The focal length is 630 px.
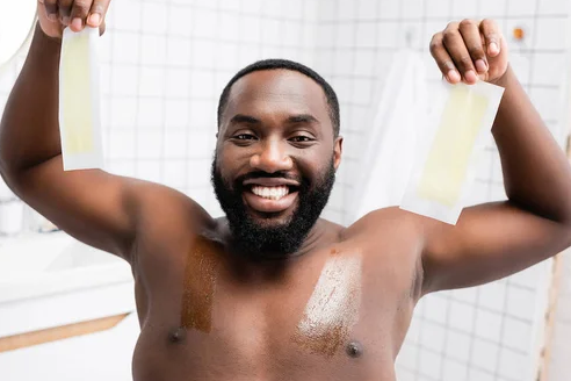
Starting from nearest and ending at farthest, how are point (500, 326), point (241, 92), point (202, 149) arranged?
1. point (241, 92)
2. point (500, 326)
3. point (202, 149)

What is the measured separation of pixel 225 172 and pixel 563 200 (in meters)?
0.58

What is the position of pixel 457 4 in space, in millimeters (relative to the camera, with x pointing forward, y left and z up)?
(2224, -603, 653)

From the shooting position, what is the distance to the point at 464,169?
0.91 m

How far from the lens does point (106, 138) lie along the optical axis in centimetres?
221

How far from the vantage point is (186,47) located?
2.37 m

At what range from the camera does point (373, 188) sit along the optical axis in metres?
2.07

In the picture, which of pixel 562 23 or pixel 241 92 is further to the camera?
pixel 562 23

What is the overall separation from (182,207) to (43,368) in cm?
74

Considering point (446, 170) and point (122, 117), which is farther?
point (122, 117)

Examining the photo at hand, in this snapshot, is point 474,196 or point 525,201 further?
point 474,196

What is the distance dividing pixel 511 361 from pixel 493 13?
115cm

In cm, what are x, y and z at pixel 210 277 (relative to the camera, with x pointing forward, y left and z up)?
(107, 13, -15)

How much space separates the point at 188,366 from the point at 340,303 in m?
0.27

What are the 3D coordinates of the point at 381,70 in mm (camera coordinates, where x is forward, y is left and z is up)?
(2490, -377, 474)

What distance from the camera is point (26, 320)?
1550 mm

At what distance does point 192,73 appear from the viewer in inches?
94.7

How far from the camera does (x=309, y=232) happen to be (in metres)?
1.15

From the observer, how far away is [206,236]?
3.69ft

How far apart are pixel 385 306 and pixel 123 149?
1.44m

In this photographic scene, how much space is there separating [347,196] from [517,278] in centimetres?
84

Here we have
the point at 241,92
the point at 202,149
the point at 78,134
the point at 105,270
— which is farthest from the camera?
the point at 202,149

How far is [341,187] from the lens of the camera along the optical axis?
2.71 m
